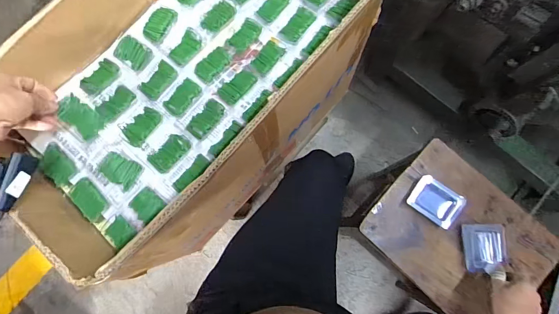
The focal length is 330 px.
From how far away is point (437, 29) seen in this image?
1.08 meters

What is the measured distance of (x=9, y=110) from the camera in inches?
14.67

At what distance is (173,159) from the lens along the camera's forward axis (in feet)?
1.64

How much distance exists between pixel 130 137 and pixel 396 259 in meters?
0.53

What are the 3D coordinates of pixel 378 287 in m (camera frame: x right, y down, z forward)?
(0.324, 0.429, 1.068)

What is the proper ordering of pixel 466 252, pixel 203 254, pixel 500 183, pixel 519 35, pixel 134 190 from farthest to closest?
pixel 500 183
pixel 203 254
pixel 519 35
pixel 466 252
pixel 134 190

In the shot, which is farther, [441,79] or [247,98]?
[441,79]

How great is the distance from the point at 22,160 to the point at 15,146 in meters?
0.20

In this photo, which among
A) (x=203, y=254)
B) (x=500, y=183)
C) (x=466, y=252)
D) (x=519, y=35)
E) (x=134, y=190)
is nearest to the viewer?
(x=134, y=190)

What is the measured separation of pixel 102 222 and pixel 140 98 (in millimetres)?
204

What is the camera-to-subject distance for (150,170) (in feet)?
1.65

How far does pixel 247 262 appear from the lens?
0.59 meters

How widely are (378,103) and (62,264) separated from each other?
1048mm

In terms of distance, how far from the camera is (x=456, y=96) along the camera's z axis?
1043 mm

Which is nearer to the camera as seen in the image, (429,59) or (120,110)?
(120,110)

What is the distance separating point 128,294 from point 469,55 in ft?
4.31

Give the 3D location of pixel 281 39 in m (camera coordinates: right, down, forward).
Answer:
(0.003, -0.203, 0.564)

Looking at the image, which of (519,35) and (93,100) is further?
(519,35)

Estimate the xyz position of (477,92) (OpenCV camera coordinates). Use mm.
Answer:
(578, -187, 952)

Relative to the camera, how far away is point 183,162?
0.50m

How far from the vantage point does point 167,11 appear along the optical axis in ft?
1.83

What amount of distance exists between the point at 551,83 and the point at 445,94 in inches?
17.41

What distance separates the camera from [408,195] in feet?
2.09
